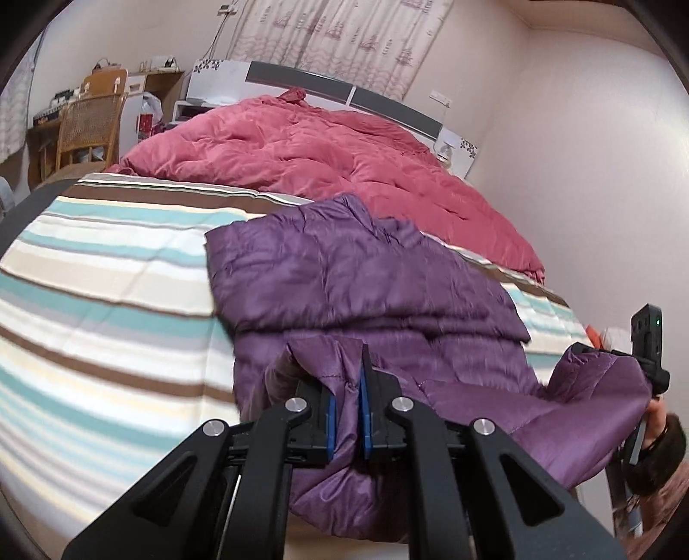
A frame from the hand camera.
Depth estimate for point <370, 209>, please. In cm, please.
63cm
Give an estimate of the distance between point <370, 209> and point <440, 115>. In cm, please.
223cm
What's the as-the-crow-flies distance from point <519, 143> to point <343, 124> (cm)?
161cm
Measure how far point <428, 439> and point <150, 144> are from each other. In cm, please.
77cm
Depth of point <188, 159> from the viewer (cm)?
51cm
